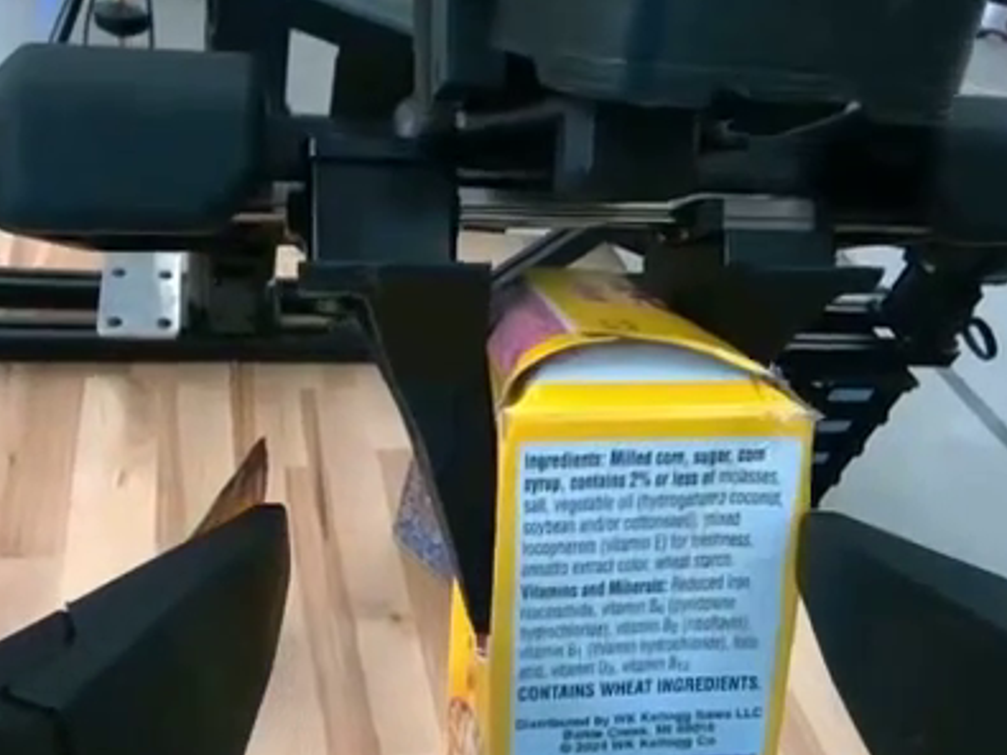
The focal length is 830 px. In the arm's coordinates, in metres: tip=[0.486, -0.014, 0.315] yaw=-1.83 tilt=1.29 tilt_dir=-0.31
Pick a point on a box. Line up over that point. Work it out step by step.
Box: at (620, 684)
Going straight down, the gripper lands at: (547, 542)
Offset right in the image ≈ 0.014 m
Offset up in the image ≈ -0.009 m
Image right, in the arm's axes = (cos(yaw), sin(yaw)) = (cos(-1.83), sin(-1.83)) = (-0.256, -0.967)
Image up, in the arm's axes = (-sin(yaw), cos(yaw)) = (0.967, -0.256)
Move = offset right * image right + offset up * image up = 0.014 * (-0.256, -0.967) + (-0.009) * (0.967, -0.256) = (-0.012, -0.011) m
New position = tip + move = (0.486, -0.014) + (-0.012, -0.011) = (0.474, -0.025) m
Length of the move = sqrt((-0.012)^2 + (-0.011)^2) = 0.016 m
Lined up before moving (within 0.02 m)? 0.016 < 0.02, so yes
